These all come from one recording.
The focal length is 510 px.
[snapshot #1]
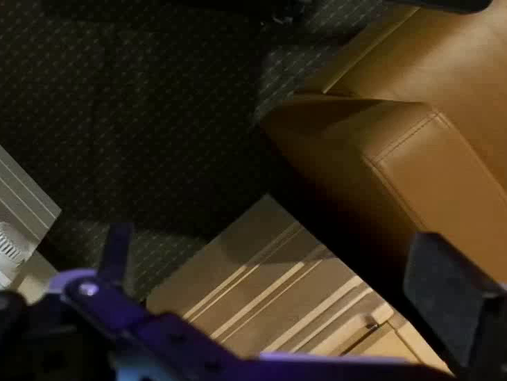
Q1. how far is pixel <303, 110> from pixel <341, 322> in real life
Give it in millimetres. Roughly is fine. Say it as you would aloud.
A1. three hundred ninety-six millimetres

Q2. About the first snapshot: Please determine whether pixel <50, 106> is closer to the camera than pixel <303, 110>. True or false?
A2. false

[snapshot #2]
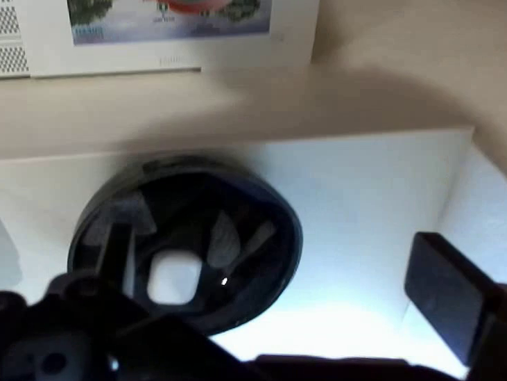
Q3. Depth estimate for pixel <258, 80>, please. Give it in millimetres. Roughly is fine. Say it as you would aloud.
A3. five hundred forty-five millimetres

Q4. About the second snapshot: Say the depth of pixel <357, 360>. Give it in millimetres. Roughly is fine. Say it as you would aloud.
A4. one hundred one millimetres

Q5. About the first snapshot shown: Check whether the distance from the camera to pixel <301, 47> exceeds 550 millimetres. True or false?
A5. true

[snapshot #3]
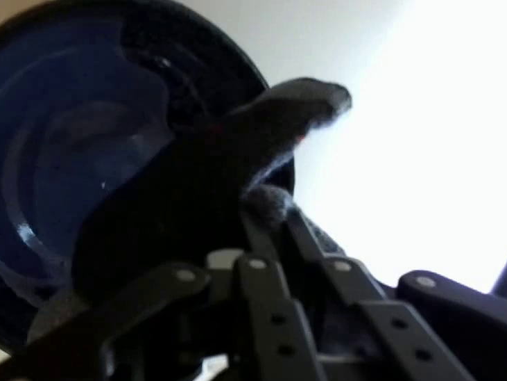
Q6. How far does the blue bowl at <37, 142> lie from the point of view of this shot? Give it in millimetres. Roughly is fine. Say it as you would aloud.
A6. two hundred thirty-seven millimetres

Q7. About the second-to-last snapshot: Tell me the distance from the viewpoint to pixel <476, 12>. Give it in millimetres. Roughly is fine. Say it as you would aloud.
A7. seven hundred twenty-four millimetres

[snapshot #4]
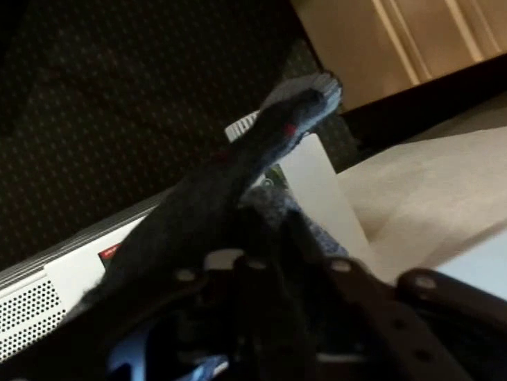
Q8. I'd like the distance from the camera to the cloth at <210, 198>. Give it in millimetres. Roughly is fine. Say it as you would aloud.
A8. one hundred sixty-three millimetres

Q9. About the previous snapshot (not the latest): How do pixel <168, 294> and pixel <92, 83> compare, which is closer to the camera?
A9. pixel <168, 294>

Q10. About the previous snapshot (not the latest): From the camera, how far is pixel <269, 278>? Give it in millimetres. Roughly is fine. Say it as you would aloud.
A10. one hundred twenty-one millimetres

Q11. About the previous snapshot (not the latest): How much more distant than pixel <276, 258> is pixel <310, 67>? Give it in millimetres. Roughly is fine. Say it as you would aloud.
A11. two hundred eight millimetres

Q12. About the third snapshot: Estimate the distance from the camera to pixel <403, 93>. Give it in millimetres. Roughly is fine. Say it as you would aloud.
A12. three hundred ninety-five millimetres

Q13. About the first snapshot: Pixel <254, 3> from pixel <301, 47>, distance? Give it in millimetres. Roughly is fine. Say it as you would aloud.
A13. one hundred fifty-five millimetres

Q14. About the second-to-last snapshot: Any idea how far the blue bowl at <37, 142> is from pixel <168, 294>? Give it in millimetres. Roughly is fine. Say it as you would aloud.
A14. one hundred sixty millimetres

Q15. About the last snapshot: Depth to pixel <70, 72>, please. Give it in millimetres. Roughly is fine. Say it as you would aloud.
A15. one thousand fifty-one millimetres

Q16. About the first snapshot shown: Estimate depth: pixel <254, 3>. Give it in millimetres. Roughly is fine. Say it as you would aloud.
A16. one thousand one hundred seventy-eight millimetres

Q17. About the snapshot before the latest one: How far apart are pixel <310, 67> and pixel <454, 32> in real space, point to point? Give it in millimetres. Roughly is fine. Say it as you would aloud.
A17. one hundred twenty-six millimetres

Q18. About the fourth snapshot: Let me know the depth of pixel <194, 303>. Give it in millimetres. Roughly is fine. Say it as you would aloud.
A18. one hundred sixteen millimetres

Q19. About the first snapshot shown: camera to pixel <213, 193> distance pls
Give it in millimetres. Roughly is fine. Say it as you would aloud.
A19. one thousand two hundred seventy-nine millimetres

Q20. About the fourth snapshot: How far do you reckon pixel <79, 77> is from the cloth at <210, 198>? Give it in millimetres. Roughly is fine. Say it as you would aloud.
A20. nine hundred ninety-four millimetres

